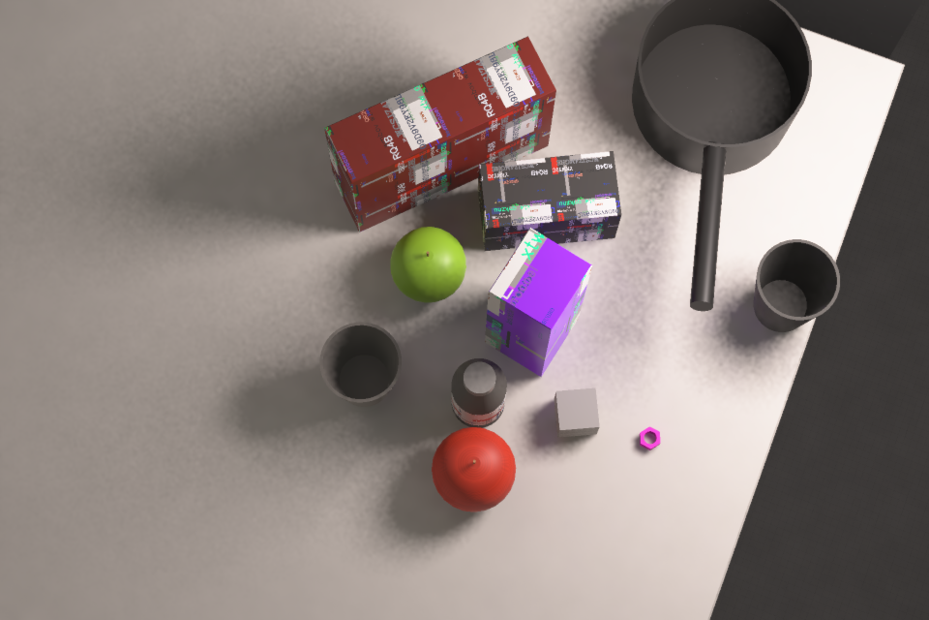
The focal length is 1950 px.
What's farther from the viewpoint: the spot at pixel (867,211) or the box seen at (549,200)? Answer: spot at pixel (867,211)
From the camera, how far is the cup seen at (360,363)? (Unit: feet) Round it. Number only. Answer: 6
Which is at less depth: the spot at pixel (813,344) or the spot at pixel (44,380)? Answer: spot at pixel (44,380)
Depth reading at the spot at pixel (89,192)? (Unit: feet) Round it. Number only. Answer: 6
